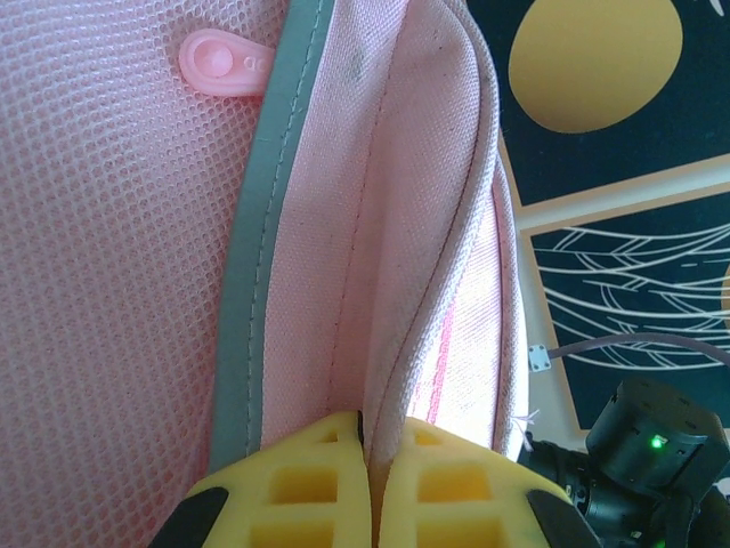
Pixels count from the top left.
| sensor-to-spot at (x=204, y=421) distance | 9.2cm. |
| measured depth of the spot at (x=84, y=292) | 9.0cm. |
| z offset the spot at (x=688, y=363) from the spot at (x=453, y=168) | 49.6cm. |
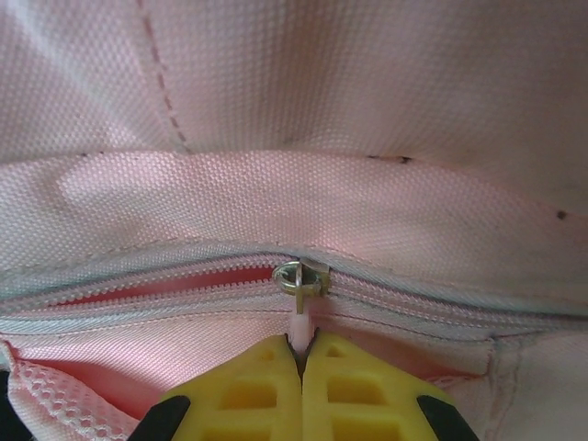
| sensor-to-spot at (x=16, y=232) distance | 8.3cm. |
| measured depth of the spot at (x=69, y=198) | 8.2cm. |
